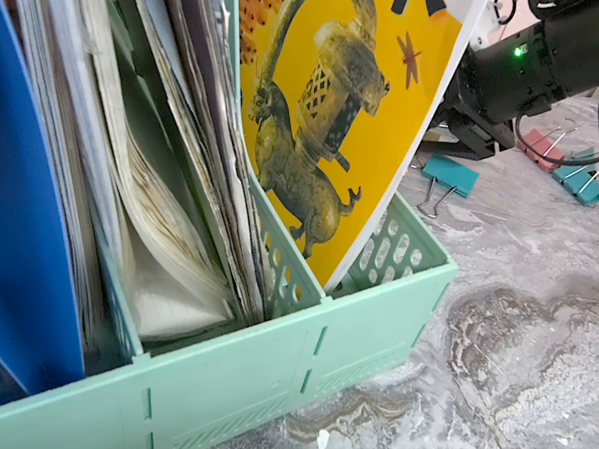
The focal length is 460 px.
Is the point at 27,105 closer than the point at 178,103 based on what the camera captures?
Yes

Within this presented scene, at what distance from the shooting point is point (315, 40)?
274mm

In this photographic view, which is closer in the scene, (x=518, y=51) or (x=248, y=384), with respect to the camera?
(x=248, y=384)

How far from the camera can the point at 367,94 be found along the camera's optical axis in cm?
25.2

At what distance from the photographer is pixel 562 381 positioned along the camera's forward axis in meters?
0.309

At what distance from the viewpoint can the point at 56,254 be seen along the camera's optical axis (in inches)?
5.79

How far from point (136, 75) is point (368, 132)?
13.0 cm

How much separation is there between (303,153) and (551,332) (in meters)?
0.228

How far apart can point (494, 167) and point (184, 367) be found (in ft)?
1.361

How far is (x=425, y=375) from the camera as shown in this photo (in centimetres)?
29.3

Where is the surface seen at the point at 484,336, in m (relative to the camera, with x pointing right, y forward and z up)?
(0.134, 0.323, -0.076)

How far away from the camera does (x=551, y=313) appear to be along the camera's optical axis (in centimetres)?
35.2

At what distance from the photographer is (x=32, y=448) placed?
0.170 m

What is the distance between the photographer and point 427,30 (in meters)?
0.215

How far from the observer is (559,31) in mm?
295

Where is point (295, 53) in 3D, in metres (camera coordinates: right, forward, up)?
(-0.001, 0.289, 0.100)

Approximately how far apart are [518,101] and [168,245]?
10.29 inches

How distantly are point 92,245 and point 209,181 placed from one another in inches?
2.28

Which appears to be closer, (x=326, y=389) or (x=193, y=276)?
(x=193, y=276)

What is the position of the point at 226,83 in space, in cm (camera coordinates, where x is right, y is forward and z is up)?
(-2.4, 15.8, 4.4)

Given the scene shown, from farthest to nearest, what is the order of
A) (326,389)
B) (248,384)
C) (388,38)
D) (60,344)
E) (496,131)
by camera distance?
(496,131) > (326,389) > (388,38) > (248,384) > (60,344)

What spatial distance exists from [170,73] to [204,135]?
0.026 metres

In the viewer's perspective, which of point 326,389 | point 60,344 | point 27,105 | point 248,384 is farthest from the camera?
point 326,389
